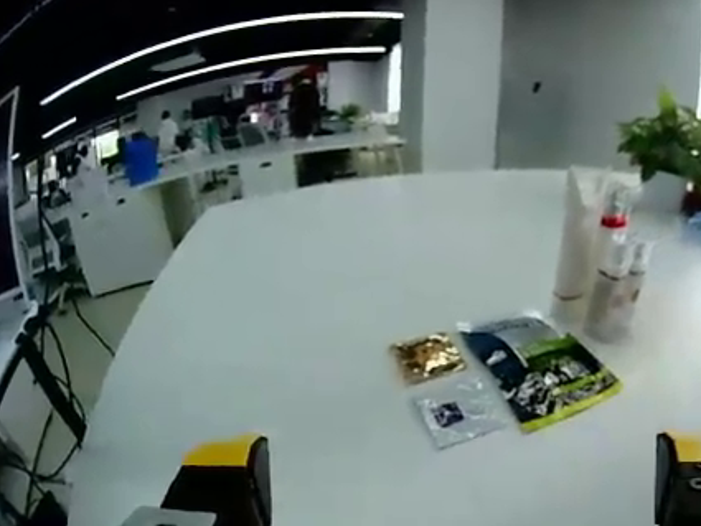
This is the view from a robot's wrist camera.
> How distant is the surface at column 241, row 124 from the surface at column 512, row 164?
~2.93 m
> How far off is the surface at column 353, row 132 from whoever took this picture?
~3.38 m
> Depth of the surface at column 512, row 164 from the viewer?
~3.22 m
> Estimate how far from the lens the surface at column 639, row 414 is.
~0.21 m
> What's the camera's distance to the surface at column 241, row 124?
~3.52 m
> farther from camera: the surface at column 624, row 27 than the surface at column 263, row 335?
Yes
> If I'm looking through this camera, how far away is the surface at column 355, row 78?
~5.36 m
